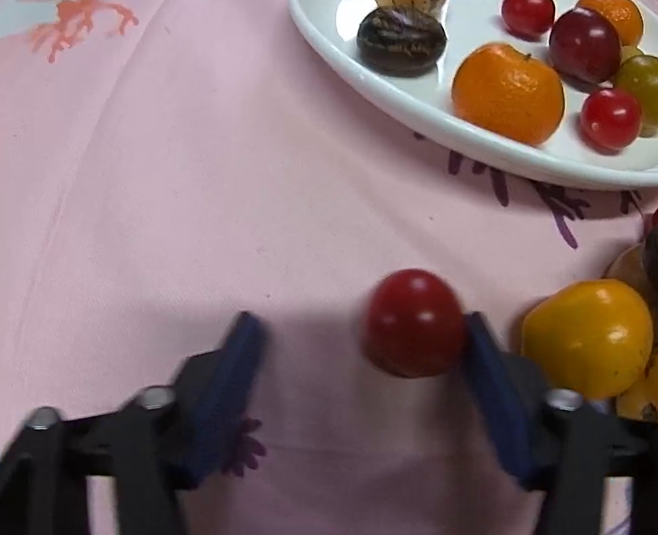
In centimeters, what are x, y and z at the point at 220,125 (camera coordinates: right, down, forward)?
(-4.7, -5.9, 16.2)

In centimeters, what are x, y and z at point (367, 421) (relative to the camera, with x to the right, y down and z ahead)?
(1.1, 4.6, 11.6)

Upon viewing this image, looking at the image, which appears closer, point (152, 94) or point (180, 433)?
point (180, 433)

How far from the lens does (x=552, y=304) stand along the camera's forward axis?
108 millimetres

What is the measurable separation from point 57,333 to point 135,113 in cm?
10.4

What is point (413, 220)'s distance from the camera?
14.4 cm

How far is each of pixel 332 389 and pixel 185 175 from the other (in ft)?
0.318

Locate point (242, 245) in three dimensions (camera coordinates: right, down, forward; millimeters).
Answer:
(-30, -7, 140)

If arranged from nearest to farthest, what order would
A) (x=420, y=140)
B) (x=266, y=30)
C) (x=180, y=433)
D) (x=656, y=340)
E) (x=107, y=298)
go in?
(x=180, y=433) → (x=656, y=340) → (x=107, y=298) → (x=420, y=140) → (x=266, y=30)

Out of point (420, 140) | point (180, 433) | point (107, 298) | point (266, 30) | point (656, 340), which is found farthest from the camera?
point (266, 30)

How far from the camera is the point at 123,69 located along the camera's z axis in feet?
0.587

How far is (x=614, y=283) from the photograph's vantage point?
99 mm

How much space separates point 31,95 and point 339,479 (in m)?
0.238

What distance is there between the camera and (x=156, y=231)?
0.141m

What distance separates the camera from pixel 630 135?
0.135 m

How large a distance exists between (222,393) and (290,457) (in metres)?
0.039

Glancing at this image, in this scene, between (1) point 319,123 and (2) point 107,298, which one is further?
(1) point 319,123

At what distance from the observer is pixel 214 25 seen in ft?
0.638

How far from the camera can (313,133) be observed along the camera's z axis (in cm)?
16.1

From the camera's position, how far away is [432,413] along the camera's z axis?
117 mm

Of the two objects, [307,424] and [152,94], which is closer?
[307,424]

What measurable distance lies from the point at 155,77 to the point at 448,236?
15.7 centimetres

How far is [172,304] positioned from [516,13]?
8.78 inches
